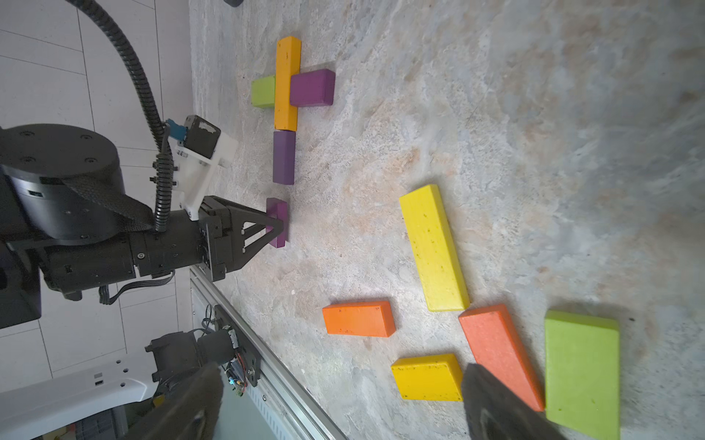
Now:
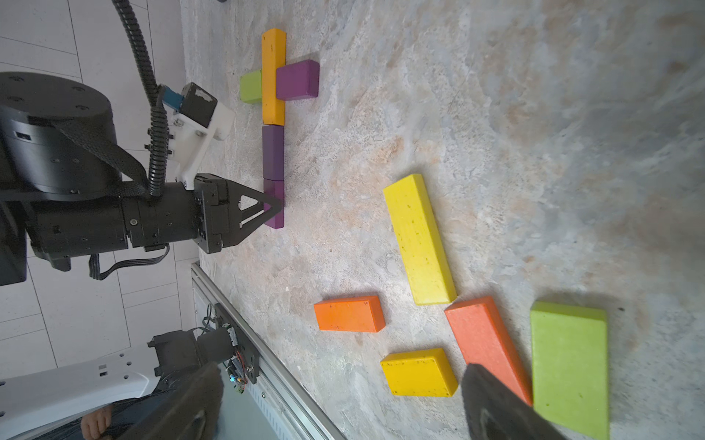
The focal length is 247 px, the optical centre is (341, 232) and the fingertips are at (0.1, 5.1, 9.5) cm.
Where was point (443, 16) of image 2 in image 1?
[463, 35]
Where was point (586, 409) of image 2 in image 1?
[598, 414]
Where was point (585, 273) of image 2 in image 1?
[598, 285]
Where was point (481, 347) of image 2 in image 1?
[495, 354]
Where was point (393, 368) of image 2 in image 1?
[404, 373]
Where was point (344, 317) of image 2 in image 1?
[353, 321]
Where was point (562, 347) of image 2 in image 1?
[575, 354]
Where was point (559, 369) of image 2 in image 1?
[572, 375]
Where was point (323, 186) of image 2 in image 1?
[335, 192]
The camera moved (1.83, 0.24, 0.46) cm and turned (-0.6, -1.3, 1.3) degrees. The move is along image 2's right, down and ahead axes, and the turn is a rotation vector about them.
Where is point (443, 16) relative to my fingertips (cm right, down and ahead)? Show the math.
In image 1: (463, 35)
Lens distortion: small
With the camera's turn undone = (463, 35) rotated by (0.6, 1.3, -1.3) degrees = (466, 26)
Shift in x = 466 - 443 = 23 px
Pixels from centre = 466 - 341 = 125 px
Depth = (focal length * move right - pixels from centre * move ahead) / shift = (247 * 1.83 - 125 * 0.46) / 23 = (452.01 - 57.5) / 23 = 394.51 / 23 = 17.2 cm
Right of the camera ≈ 7.0 cm
Down from the camera ≈ -14.1 cm
From the fingertips = (right, down, depth) - fingertips = (7.0, -14.1, 17.2) - (0.1, 5.1, 9.5) = (6.9, -19.2, 7.7) cm
Is that point where the fingertips would close? no
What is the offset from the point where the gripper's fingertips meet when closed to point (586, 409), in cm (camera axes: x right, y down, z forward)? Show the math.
In image 1: (598, 414)
Lens distortion: small
With the camera's turn undone = (598, 414) rotated by (0.6, 1.3, -1.3) degrees = (612, 408)
Shift in x = 612 - 586 = 26 px
Pixels from centre = 612 - 341 = 271 px
Depth = (focal length * move right - pixels from centre * move ahead) / shift = (247 * 1.83 - 271 * 0.46) / 26 = (452.01 - 124.66) / 26 = 327.35 / 26 = 12.6 cm
Right of the camera ≈ 12.6 cm
Down from the camera ≈ 8.4 cm
From the fingertips = (right, down, depth) - fingertips = (12.6, 8.4, 12.6) - (0.1, 5.1, 9.5) = (12.5, 3.3, 3.1) cm
Is that point where the fingertips would close? no
